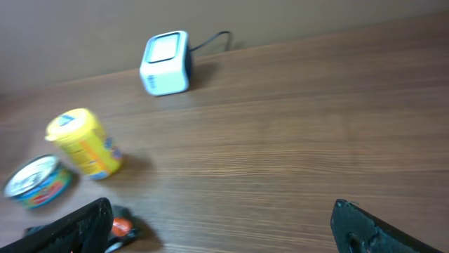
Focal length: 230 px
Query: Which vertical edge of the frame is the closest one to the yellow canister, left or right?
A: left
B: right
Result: A
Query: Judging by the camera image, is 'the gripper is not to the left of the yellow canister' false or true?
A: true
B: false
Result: A
